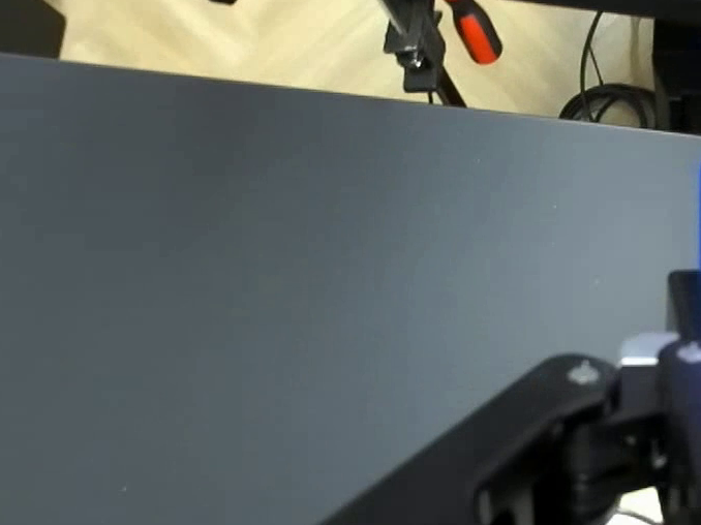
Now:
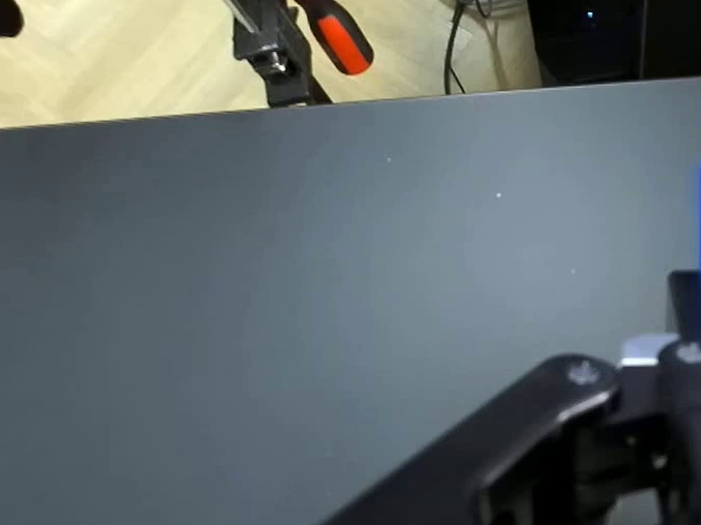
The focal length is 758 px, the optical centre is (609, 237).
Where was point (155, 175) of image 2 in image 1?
[308, 135]
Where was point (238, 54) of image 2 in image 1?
[387, 49]
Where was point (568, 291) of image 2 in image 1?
[590, 295]
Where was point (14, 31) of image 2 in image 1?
[232, 0]
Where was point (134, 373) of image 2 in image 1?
[265, 282]
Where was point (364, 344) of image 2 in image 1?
[429, 300]
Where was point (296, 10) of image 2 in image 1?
[441, 13]
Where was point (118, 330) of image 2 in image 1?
[260, 247]
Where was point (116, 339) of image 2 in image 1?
[257, 254]
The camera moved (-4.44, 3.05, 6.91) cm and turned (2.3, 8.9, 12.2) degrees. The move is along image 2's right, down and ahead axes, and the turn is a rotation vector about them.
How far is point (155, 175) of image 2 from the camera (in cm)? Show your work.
Same point in image 1: (308, 135)
Lens distortion: small
Corrected for the turn = (308, 135) rotated by (-2.3, -8.9, -12.2) degrees = (150, 243)
Shift in y = 243 − 175 = 68 px
Pixels from centre = 243 − 237 = 6 px
Depth = (focal length × move down − pixels from centre × move ahead) ÷ shift = (758 × 3.05 − 6 × 6.91) ÷ 68 = (2311.9 − 41.46) ÷ 68 = 2270.44 ÷ 68 = 33.4 cm
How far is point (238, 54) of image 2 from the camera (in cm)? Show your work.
Same point in image 1: (387, 49)
Lens distortion: small
Corrected for the turn = (387, 49) rotated by (-2.3, -8.9, -12.2) degrees = (221, 137)
Shift in y = 137 − 54 = 83 px
Pixels from centre = 137 − 237 = -100 px
Depth = (focal length × move down − pixels from centre × move ahead) ÷ shift = (758 × 3.05 − (-100) × 6.91) ÷ 83 = (2311.9 − (-691)) ÷ 83 = 3002.9 ÷ 83 = 36.2 cm
